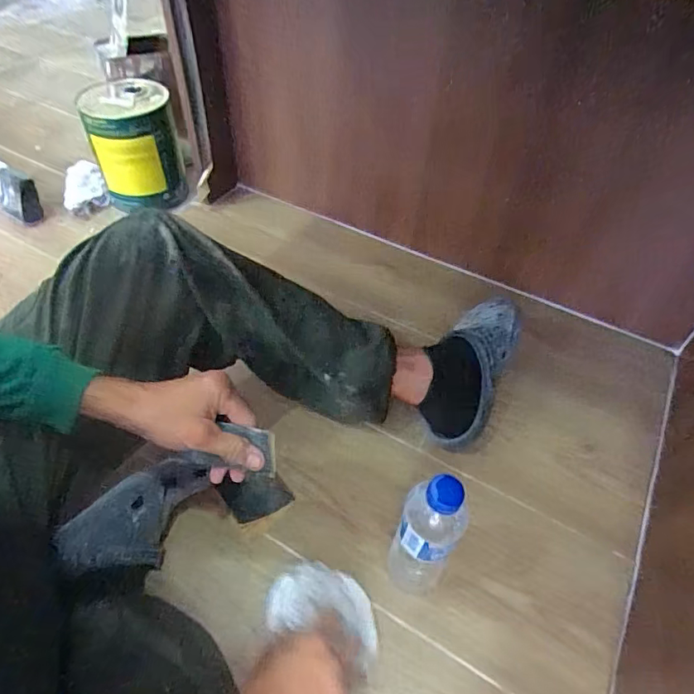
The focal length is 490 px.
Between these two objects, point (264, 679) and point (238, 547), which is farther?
point (238, 547)

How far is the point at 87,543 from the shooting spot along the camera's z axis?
1.647ft

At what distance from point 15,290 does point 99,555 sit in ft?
1.97

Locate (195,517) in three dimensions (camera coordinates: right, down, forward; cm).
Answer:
(-18.4, 20.7, 60.3)

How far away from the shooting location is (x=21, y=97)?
4.282 ft

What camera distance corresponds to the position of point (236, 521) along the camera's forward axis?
0.60 m

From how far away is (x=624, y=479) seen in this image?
65.8 centimetres

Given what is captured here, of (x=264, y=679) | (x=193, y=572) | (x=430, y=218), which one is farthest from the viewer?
(x=430, y=218)

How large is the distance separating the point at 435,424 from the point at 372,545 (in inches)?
7.04

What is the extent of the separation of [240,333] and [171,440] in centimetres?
18.9

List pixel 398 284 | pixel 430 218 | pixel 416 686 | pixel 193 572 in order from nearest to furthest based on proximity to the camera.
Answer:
pixel 416 686, pixel 193 572, pixel 398 284, pixel 430 218

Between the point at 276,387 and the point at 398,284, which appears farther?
the point at 398,284

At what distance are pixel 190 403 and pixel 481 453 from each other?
1.335 feet

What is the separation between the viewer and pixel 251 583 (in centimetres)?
56.2

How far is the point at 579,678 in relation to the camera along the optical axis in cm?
50.9

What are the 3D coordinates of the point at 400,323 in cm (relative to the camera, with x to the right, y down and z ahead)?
(8.9, -4.0, 82.8)

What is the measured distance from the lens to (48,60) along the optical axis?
1.44 m

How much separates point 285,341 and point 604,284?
649 millimetres

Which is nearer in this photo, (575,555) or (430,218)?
(575,555)

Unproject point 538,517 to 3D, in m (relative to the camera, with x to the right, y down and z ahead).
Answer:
(0.240, 0.213, 0.621)

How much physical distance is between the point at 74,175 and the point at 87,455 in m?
0.79

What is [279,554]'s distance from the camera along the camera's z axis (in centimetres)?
58.2

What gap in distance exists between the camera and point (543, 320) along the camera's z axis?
835 mm
